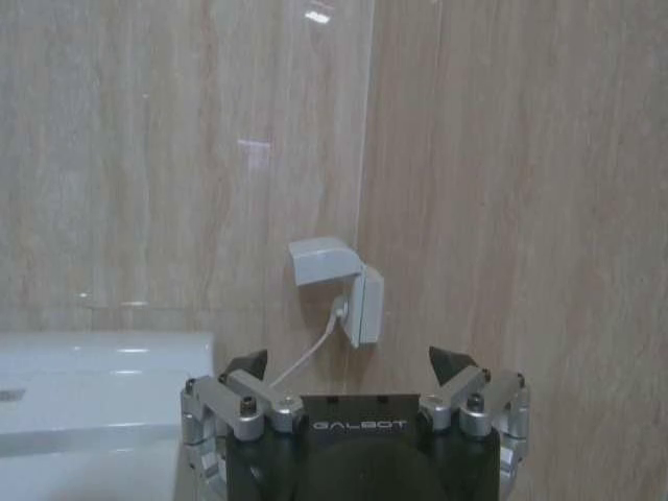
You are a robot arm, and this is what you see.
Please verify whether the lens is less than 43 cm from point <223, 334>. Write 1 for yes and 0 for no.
0

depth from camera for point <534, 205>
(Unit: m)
0.244

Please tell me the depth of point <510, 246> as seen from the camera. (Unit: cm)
26.3

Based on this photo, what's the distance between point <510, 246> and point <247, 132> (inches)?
15.4

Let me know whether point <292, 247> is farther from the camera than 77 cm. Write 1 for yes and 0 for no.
0

